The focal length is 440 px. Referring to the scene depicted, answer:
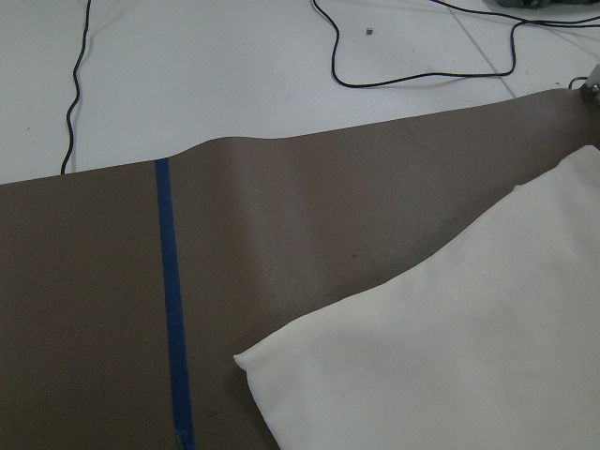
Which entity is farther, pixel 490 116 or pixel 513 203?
pixel 490 116

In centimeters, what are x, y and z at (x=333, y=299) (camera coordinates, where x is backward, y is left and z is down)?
(-27.8, -2.1, 4.6)

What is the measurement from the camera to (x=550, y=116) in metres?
0.370

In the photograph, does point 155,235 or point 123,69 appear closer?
point 155,235

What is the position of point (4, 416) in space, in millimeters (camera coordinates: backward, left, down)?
(-236, 162, 103)

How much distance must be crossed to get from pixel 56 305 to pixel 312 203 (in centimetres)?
18.0

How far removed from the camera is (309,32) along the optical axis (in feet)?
1.985

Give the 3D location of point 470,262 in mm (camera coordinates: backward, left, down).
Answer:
(-288, -112, 23)

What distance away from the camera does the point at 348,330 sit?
258mm

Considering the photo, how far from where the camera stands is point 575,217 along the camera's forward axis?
1.030 feet

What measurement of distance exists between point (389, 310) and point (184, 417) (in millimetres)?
133

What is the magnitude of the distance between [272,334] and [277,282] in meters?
0.041

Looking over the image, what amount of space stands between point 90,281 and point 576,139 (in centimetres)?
38.5

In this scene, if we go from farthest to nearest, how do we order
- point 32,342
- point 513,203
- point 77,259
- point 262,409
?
1. point 513,203
2. point 77,259
3. point 32,342
4. point 262,409

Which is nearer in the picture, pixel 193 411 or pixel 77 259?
pixel 193 411

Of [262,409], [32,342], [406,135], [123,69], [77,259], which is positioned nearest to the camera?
[262,409]

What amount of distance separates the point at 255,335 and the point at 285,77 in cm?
38.6

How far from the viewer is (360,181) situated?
0.329 metres

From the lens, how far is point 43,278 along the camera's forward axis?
0.282 metres

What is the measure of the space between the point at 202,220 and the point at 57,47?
44.4cm

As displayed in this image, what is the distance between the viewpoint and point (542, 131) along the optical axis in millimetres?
361

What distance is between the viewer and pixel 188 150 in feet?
1.121

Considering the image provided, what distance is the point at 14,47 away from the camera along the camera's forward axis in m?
0.581
